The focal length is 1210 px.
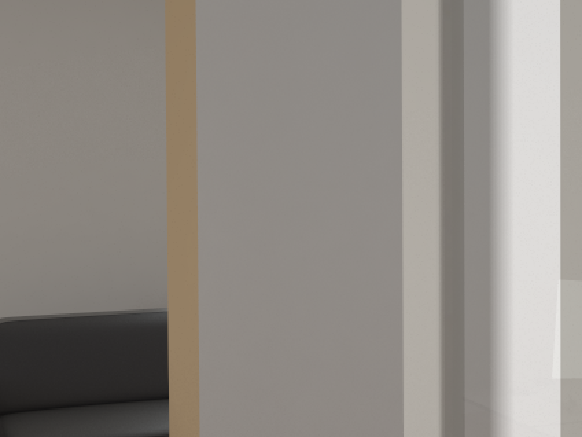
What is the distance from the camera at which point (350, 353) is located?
8.67ft

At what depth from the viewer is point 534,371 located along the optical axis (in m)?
1.52

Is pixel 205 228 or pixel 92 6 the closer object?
pixel 205 228

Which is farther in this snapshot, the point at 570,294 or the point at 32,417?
the point at 32,417

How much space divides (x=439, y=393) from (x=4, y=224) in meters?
4.88

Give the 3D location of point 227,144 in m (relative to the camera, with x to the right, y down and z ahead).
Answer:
(-0.13, -0.15, 2.52)

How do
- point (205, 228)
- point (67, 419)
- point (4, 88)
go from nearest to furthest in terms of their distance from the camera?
point (205, 228) → point (67, 419) → point (4, 88)

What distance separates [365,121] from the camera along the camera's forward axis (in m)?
2.63

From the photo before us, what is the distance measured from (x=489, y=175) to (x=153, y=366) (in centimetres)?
411

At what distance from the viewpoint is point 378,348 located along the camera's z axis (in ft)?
8.75

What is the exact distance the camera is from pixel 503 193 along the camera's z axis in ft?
5.19

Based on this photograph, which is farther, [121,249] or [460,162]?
[121,249]

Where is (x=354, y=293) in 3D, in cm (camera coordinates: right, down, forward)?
(14, 16, 264)

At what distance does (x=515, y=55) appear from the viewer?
1.54m

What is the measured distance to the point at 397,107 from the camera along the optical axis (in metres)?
2.65

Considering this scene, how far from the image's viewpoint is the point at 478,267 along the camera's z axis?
5.42 ft

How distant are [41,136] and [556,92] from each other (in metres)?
5.16

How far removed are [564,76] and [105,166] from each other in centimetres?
520

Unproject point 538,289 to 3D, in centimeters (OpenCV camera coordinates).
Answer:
(31, 9, 151)

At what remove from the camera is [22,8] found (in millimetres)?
6270

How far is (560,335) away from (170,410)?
4.76 feet

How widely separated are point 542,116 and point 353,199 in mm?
1158

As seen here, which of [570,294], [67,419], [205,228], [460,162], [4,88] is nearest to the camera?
[570,294]
